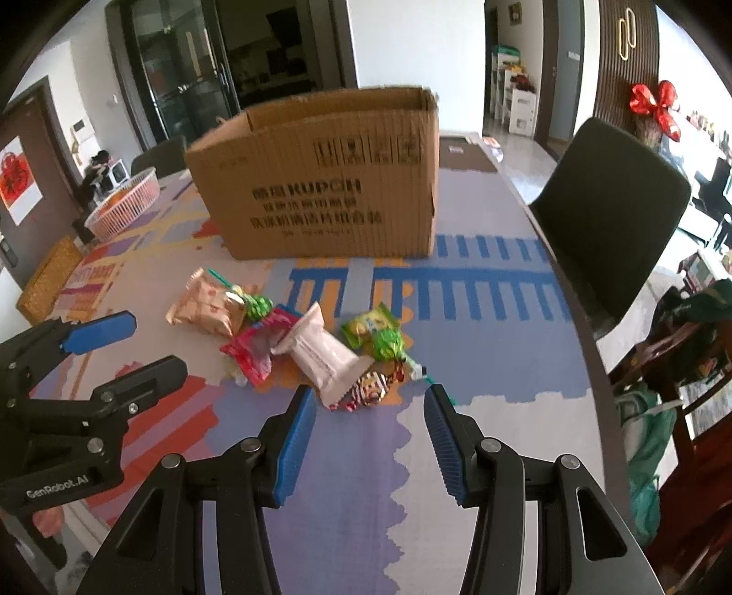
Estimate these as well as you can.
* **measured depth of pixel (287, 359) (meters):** 0.224
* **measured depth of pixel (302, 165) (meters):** 0.201
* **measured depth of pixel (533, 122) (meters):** 2.338
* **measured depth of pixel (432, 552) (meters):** 0.127
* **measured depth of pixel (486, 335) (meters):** 0.219
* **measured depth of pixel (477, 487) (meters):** 0.062
